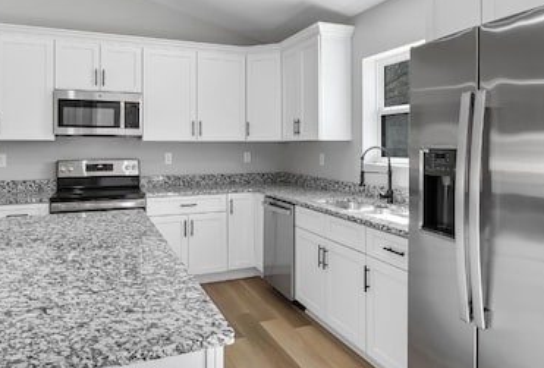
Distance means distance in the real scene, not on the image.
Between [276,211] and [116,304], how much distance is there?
2.56 m

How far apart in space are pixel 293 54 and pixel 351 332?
2.28 metres

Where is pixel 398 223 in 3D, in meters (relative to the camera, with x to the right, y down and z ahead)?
(0.62, 0.18, 2.23)

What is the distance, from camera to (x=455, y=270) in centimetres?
164

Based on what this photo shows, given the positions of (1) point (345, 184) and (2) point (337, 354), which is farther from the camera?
(1) point (345, 184)

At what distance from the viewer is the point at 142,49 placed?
373cm

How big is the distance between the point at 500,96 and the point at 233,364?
196cm

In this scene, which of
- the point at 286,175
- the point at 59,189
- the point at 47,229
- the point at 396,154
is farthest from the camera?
the point at 286,175

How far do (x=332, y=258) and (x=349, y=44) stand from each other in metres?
1.76

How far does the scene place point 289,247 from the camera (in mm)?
3406

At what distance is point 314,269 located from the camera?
3.09 meters

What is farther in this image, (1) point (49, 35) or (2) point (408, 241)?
(1) point (49, 35)

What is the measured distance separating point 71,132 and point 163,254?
2.43 m

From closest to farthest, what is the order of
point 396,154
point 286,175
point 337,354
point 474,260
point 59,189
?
point 474,260
point 337,354
point 396,154
point 59,189
point 286,175

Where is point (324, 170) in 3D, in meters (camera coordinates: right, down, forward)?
(0.47, -0.13, 3.98)

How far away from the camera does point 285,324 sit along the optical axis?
123 inches

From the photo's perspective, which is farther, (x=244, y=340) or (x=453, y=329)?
(x=244, y=340)

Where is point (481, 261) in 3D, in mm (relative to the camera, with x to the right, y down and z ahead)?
(683, 246, 1505)

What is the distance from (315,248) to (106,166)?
2073 millimetres

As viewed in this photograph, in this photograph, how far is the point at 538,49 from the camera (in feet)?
4.29

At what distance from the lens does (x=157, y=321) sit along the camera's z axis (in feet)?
3.30

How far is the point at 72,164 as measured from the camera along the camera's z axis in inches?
151

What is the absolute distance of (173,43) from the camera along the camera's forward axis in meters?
3.82
